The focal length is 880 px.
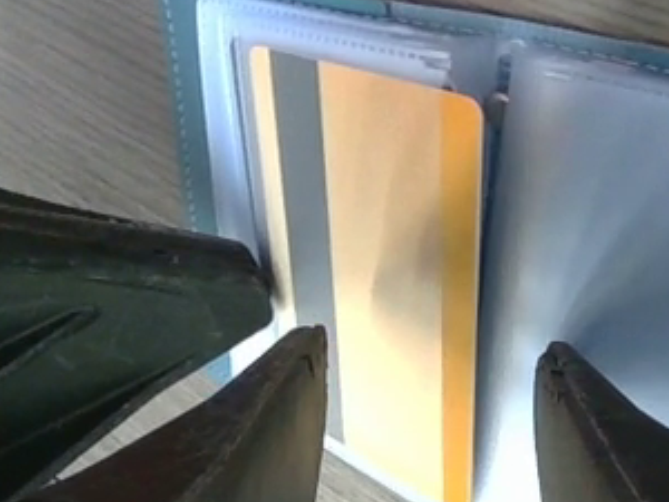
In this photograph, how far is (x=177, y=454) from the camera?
93 mm

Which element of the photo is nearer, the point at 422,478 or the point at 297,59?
the point at 297,59

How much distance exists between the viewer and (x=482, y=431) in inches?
6.47

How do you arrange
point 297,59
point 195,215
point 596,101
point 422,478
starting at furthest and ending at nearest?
point 195,215 → point 422,478 → point 297,59 → point 596,101

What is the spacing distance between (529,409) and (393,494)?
2.29 inches

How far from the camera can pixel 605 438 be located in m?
0.093

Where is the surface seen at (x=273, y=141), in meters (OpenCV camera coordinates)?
(-0.011, -0.021, 0.168)

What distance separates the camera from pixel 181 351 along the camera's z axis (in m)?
0.180

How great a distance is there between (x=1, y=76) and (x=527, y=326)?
168mm

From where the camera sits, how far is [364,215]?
158 mm

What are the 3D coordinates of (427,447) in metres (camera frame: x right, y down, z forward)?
(0.018, 0.038, 0.170)

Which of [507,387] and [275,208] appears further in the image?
[275,208]

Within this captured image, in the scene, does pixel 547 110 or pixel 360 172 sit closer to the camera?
pixel 547 110

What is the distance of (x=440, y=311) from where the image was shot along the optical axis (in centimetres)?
15.4

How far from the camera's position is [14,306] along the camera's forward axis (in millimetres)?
161

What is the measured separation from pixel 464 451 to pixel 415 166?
0.057m

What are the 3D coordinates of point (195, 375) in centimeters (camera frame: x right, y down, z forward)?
(-3.6, 3.3, 24.0)

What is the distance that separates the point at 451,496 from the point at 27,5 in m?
0.158

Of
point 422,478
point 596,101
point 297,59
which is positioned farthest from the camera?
point 422,478

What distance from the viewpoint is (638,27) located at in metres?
0.128

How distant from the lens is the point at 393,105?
14.3 centimetres

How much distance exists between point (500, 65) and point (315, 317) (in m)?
0.068
